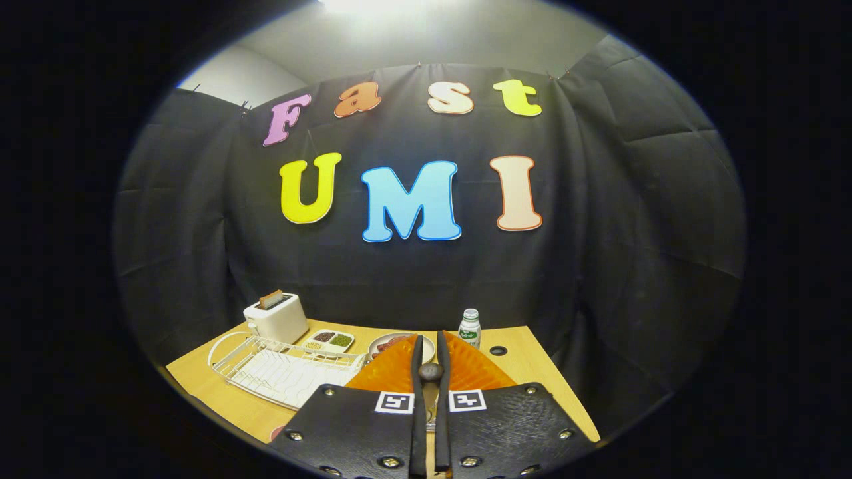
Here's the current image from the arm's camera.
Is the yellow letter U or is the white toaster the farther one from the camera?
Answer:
yellow letter U
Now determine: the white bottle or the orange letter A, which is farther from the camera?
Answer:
orange letter A
